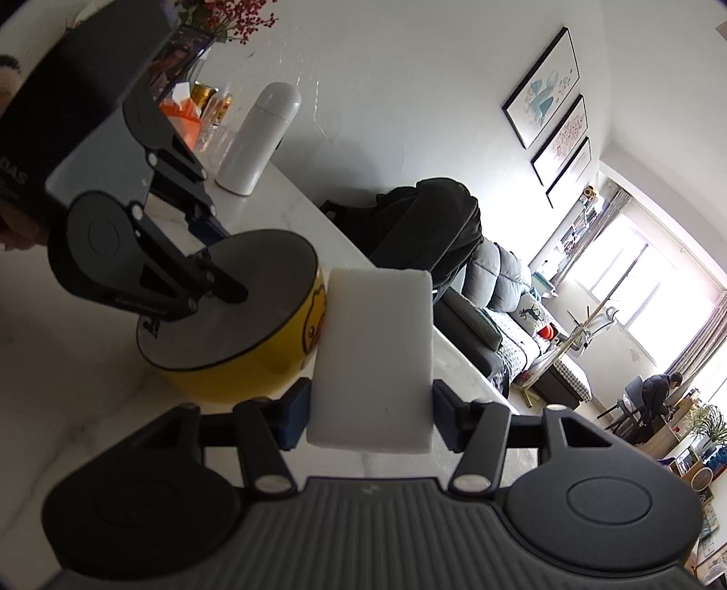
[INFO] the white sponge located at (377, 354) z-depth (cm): 14.3
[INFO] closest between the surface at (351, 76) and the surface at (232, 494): surface at (232, 494)
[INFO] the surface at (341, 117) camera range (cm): 100.3
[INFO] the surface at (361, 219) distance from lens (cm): 121.0
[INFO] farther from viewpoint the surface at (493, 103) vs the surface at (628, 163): surface at (628, 163)
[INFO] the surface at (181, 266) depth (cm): 15.1
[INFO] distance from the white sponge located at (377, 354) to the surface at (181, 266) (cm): 10.7
